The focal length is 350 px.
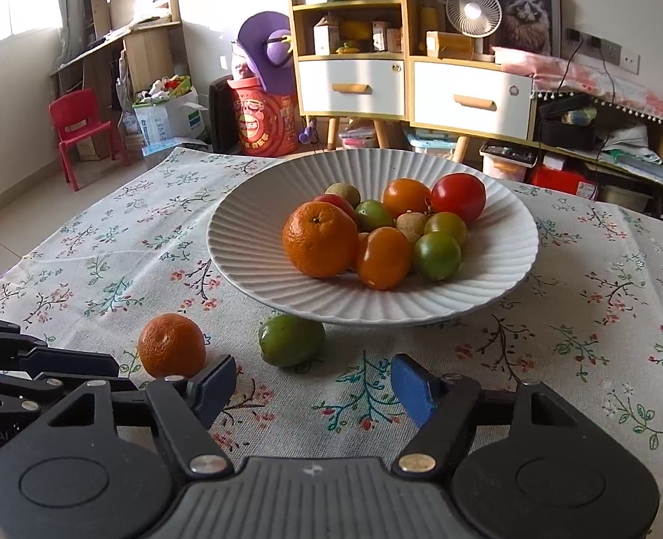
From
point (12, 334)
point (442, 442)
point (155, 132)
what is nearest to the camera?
point (442, 442)

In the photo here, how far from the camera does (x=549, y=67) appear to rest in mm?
737

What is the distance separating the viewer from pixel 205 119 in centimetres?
144.3

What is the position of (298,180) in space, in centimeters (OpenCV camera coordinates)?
(-2.5, -7.0, 27.3)

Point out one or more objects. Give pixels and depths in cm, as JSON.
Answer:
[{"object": "white ribbed bowl", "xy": [248, 260], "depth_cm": 19.3}, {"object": "loose green fruit", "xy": [291, 339], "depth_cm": 16.3}, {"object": "red chair", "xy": [82, 131], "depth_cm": 141.1}, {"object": "red drum", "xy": [263, 122], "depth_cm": 125.0}]

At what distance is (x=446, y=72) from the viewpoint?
0.860 meters

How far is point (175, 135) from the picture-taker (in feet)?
4.496

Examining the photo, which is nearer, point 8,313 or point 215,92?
point 8,313

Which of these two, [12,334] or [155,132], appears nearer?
[12,334]

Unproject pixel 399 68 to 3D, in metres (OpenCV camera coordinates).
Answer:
(0.208, -0.595, 0.917)

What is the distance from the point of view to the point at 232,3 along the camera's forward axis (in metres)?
1.180

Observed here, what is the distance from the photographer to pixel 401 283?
0.191 metres

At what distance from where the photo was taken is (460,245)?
0.643 feet

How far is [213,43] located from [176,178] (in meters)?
1.388

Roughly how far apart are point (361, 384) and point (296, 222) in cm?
8.8

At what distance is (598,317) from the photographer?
0.576 ft

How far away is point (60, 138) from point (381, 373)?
2.041 m

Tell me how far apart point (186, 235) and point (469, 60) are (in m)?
0.973
